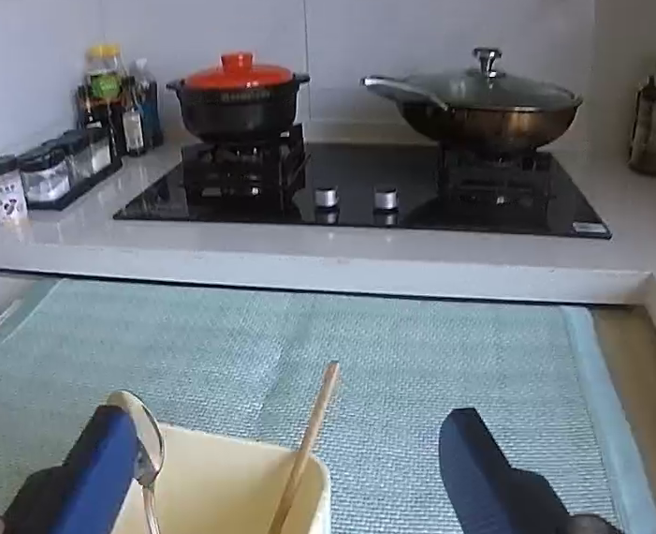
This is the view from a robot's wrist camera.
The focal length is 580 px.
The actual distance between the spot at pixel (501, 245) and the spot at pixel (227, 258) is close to 0.367 meters.
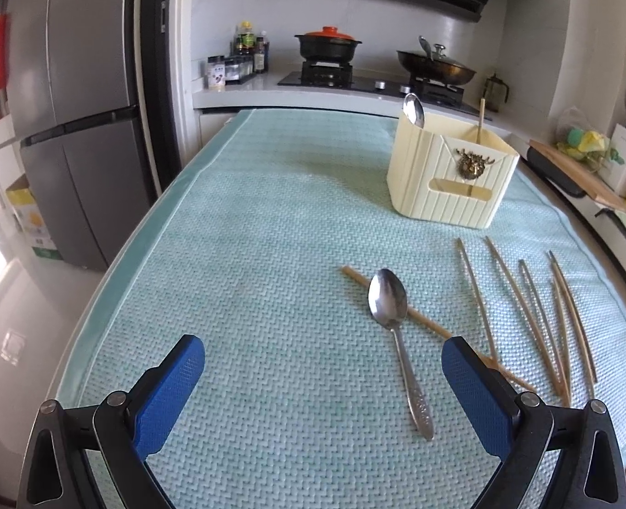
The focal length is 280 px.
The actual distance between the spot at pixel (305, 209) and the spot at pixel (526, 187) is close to 0.560 meters.
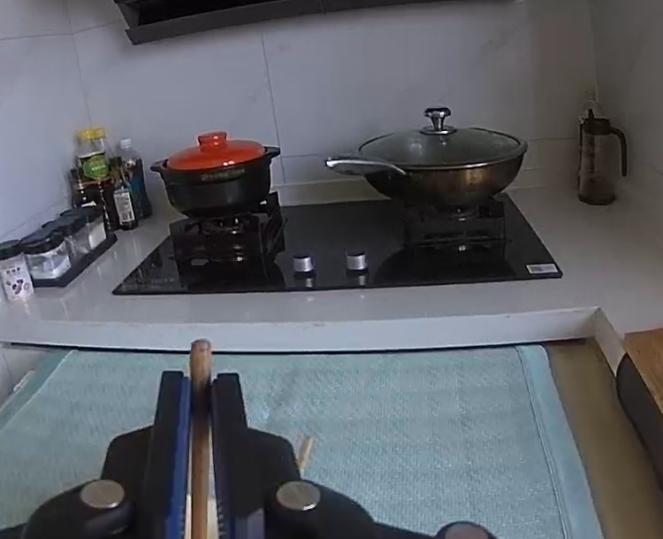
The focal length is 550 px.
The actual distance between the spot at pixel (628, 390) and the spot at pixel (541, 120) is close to 0.780 meters.
